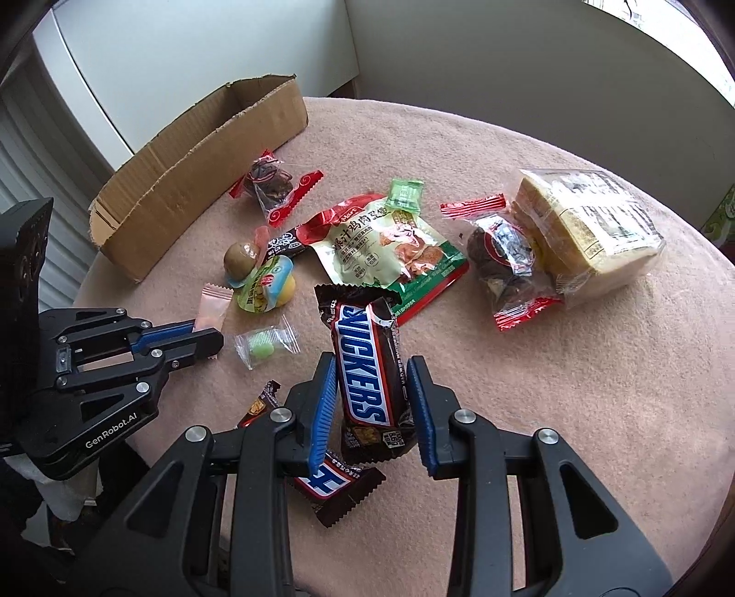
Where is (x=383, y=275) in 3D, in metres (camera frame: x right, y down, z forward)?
(0.008, -0.008, 0.166)

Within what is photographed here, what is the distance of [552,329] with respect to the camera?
0.458 ft

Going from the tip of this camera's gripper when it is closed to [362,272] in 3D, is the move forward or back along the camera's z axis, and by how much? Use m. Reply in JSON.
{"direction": "forward", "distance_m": 0.039}

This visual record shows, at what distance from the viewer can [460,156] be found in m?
0.214

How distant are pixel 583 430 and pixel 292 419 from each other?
150mm

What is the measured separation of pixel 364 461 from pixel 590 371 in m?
0.136

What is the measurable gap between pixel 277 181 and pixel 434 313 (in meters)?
0.149

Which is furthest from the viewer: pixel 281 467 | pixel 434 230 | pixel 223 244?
pixel 223 244

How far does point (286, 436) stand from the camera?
0.238 ft

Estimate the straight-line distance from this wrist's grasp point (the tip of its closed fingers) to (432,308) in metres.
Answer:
0.052

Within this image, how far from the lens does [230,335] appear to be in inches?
6.54

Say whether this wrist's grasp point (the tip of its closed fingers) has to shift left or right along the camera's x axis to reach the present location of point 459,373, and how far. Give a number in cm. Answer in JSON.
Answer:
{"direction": "right", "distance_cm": 4.6}

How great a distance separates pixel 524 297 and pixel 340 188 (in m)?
0.157

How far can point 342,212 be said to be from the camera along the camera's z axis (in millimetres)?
190

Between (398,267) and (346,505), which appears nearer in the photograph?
(346,505)

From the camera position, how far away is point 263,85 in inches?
10.16

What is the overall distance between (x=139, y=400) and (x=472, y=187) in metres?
0.246

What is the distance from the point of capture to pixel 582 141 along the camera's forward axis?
0.463 m

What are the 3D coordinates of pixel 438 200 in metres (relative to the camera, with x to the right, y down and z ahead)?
(0.050, -0.065, 0.194)

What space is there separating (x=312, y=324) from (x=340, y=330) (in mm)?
53

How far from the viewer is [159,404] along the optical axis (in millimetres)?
148

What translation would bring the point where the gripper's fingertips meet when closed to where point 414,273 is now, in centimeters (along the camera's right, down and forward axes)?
(2.6, -4.6, 3.6)

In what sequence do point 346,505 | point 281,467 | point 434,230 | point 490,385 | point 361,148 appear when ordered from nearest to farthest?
point 281,467
point 346,505
point 490,385
point 434,230
point 361,148

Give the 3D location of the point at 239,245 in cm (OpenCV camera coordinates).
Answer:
(-8.8, -3.0, 17.6)

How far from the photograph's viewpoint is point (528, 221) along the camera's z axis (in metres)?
0.148

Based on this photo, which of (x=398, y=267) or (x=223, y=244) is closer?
(x=398, y=267)
